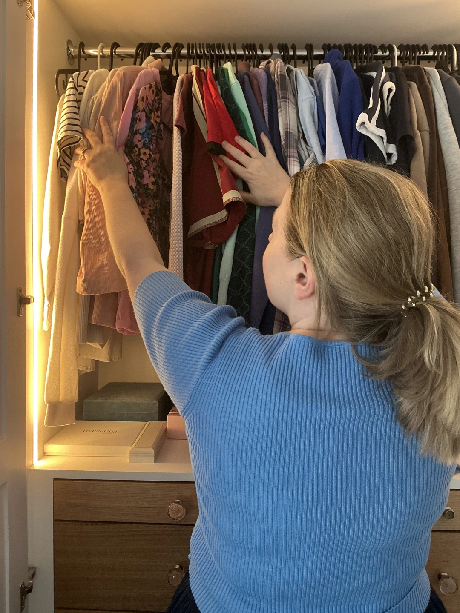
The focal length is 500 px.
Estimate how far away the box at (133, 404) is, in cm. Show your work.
Opposite edges: (83, 403), (173, 405)
True size ≈ 27.9 cm
Size in pixels = sqrt((173 - 83)^2 + (405 - 403)^2) = 90 px
Depth = focal length * true size / size in pixels = 500 * 27.9 / 90 = 155.0 cm
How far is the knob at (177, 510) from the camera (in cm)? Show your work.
Opposite edges: (176, 499), (176, 521)
True size ≈ 4.9 cm
Size in pixels = 521 - 499 = 22 px
Depth = focal length * true size / size in pixels = 500 * 4.9 / 22 = 111.4 cm
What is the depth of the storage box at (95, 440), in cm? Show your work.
Opposite edges: (44, 452), (146, 422)
True size ≈ 28.0 cm
Size in pixels = sqrt((146 - 44)^2 + (452 - 422)^2) = 106 px
Depth = focal length * true size / size in pixels = 500 * 28.0 / 106 = 132.1 cm
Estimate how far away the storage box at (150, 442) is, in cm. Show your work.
Opposite edges: (158, 421), (139, 462)
True size ≈ 11.8 cm
Size in pixels = sqrt((158 - 139)^2 + (462 - 421)^2) = 45 px
Depth = focal length * true size / size in pixels = 500 * 11.8 / 45 = 131.1 cm
